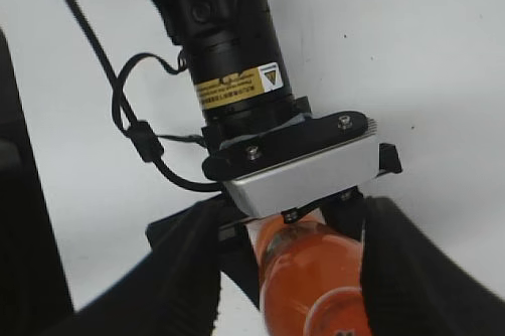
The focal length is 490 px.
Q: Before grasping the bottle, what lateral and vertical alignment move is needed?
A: Right 0.2 inches, then down 1.6 inches
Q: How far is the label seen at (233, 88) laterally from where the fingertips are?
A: Left 1.2 inches
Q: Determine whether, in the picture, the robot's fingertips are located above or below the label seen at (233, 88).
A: Below
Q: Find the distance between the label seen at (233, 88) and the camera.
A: Approximately 10.3 inches
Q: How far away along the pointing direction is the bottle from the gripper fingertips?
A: Approximately 0.6 inches
